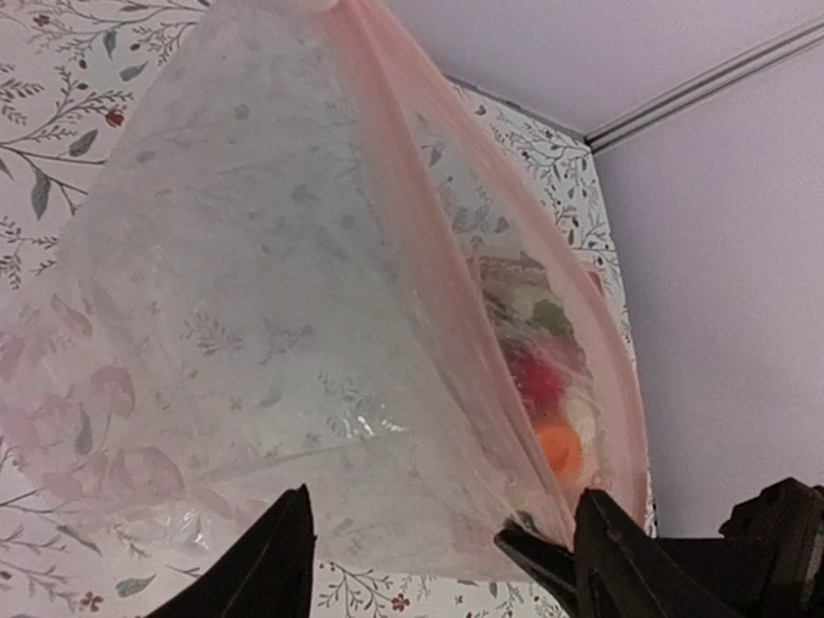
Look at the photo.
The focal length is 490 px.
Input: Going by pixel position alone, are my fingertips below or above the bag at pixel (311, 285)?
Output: below
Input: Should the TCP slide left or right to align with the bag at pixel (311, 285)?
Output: left
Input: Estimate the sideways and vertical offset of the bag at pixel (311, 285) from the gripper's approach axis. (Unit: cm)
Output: 9.7 centimeters left, 7.6 centimeters down
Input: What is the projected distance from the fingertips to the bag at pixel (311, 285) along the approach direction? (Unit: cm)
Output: roughly 24.7 centimeters
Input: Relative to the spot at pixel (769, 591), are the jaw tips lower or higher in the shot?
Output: higher
